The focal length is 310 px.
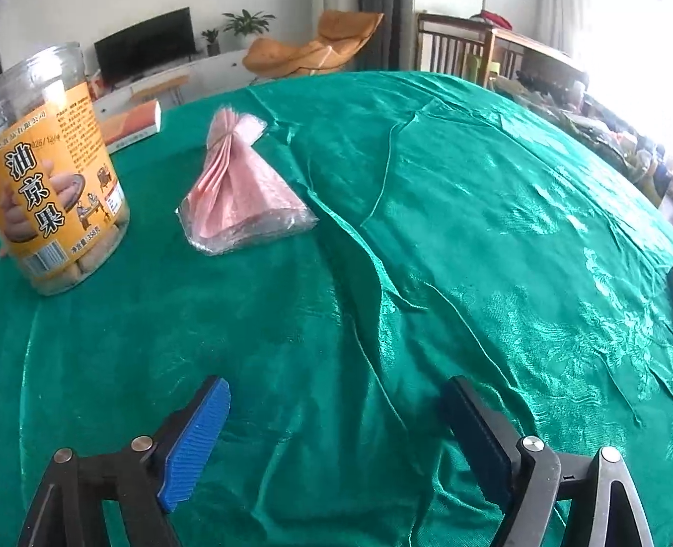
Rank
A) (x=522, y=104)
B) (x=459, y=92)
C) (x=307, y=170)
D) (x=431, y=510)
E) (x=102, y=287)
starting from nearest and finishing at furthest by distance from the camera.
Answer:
(x=431, y=510) → (x=102, y=287) → (x=307, y=170) → (x=459, y=92) → (x=522, y=104)

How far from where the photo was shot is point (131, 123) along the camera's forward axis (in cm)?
32.7

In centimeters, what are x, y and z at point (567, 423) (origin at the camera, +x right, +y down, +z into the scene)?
(10.1, 6.2, 9.3)

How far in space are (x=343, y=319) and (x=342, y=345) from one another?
0.50 inches

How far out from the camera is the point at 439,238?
16.8 centimetres

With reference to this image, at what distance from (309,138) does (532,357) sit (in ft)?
0.801

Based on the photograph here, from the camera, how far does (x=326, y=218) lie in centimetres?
17.6

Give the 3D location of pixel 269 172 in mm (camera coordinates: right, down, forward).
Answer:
(-40, -62, 178)

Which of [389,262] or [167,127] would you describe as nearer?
[389,262]

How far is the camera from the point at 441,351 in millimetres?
120

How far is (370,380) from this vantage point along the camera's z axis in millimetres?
112

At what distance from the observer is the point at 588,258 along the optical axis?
163mm

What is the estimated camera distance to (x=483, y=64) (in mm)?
1409

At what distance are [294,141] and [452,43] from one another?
2157 mm

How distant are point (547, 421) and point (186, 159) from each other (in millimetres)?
324

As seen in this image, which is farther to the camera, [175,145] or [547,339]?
[175,145]

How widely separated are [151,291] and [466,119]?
1.199ft

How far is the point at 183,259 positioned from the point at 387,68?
2541 millimetres

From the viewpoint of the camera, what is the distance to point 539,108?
571 millimetres

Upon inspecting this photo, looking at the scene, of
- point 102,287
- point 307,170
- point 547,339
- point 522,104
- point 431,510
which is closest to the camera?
point 431,510

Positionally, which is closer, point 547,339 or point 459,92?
point 547,339

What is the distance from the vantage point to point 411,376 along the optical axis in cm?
11.3

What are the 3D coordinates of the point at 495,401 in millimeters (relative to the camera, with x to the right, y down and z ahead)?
(64, 50, 103)
